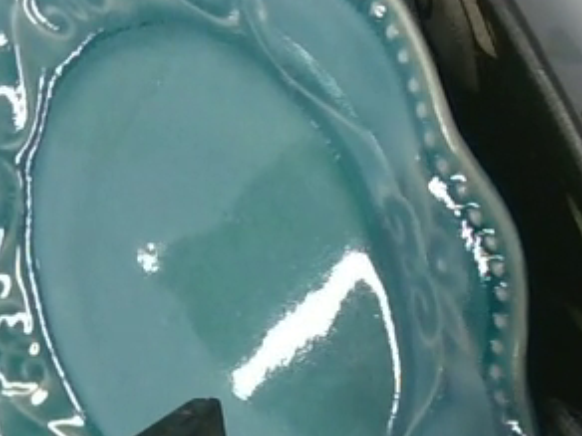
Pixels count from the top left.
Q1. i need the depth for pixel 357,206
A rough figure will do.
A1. 15 cm

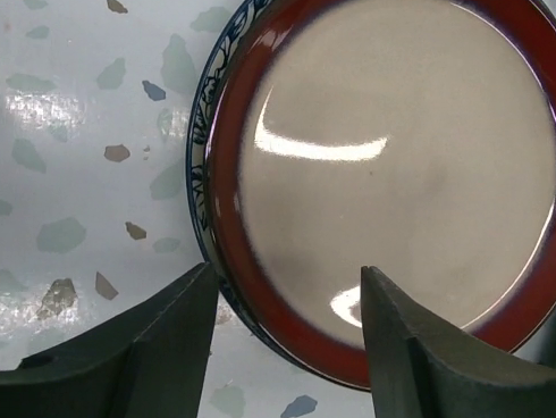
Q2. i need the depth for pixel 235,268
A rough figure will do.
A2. 18 cm

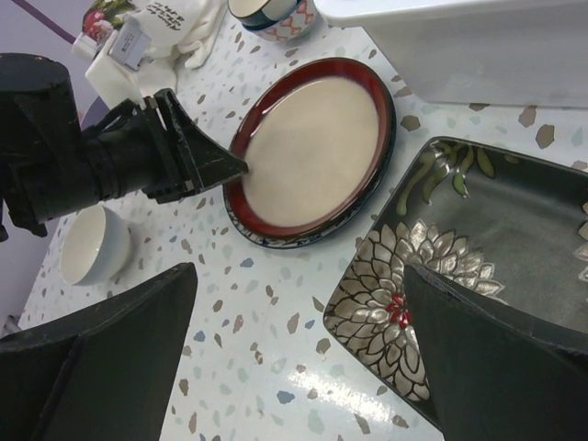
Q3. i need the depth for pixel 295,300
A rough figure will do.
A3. 36 cm

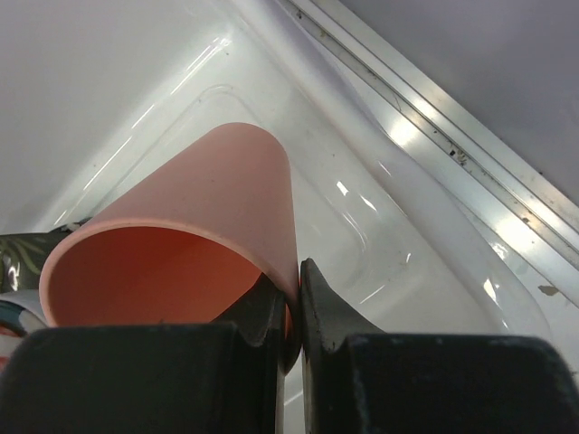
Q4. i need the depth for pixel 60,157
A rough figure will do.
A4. 29 cm

